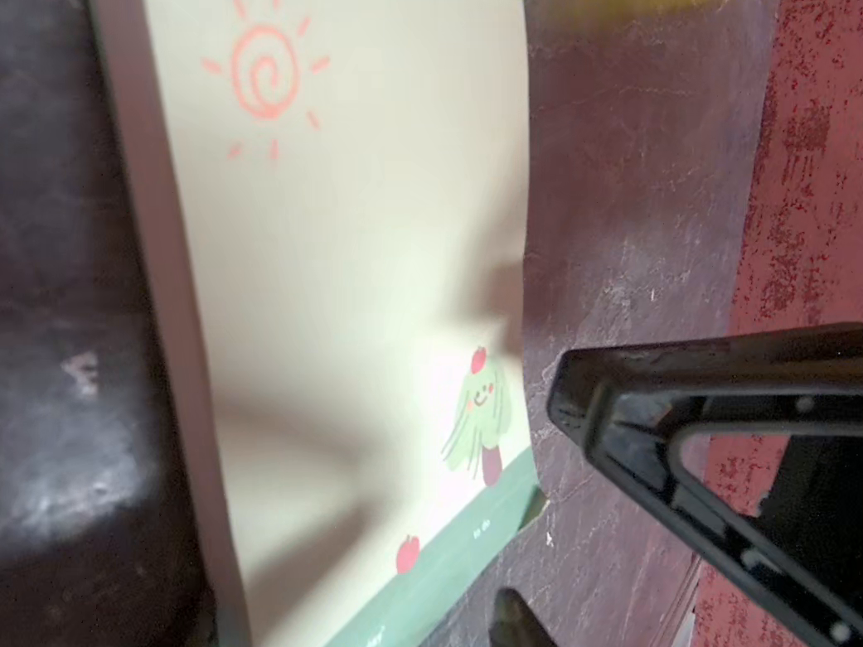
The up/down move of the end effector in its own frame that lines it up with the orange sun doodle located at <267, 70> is 8.0 centimetres up.
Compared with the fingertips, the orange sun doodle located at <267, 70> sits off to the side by 1.1 centimetres left.
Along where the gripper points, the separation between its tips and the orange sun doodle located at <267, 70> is 1.8 centimetres.
